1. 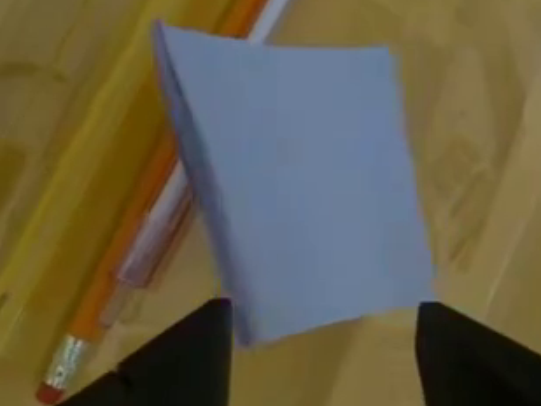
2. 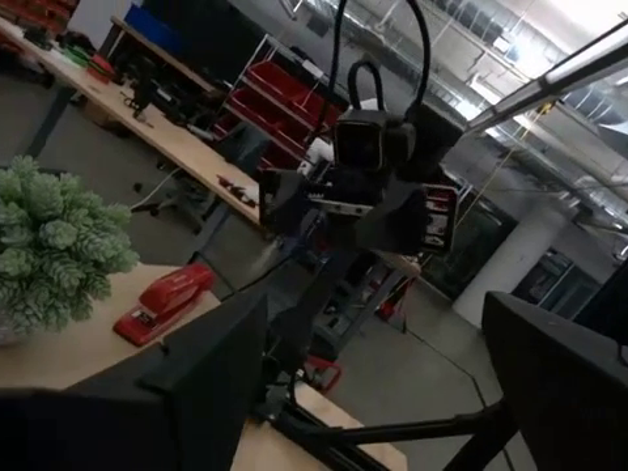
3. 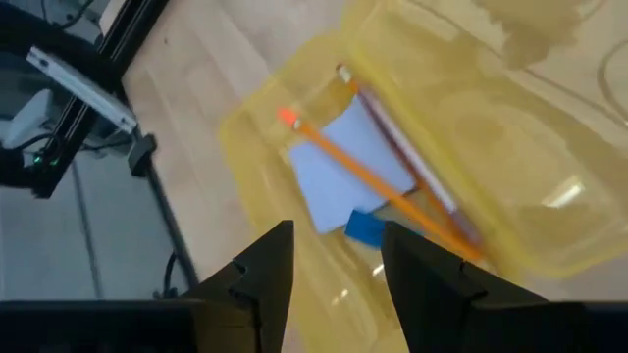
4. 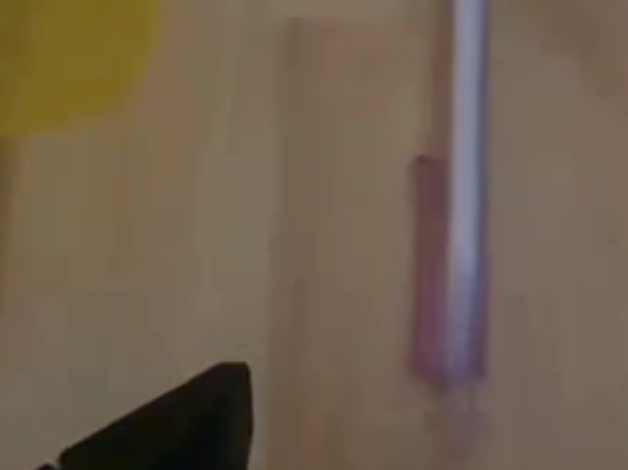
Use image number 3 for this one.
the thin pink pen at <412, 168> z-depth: 22 cm
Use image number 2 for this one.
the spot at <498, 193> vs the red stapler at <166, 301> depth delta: 423 cm
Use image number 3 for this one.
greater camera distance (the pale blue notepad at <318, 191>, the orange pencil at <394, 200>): the pale blue notepad
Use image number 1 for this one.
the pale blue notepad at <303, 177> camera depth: 14 cm
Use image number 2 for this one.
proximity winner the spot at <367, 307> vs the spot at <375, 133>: the spot at <375, 133>
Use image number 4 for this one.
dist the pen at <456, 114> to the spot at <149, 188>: 6 cm
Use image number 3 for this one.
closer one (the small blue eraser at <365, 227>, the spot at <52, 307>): the spot at <52, 307>
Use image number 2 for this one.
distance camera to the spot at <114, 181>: 327 cm
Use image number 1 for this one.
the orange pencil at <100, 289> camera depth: 16 cm
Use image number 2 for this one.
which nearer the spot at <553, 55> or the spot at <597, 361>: the spot at <597, 361>
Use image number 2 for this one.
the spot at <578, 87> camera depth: 239 cm
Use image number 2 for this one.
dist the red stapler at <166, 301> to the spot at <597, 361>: 47 cm
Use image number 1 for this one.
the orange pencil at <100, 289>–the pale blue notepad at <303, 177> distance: 7 cm
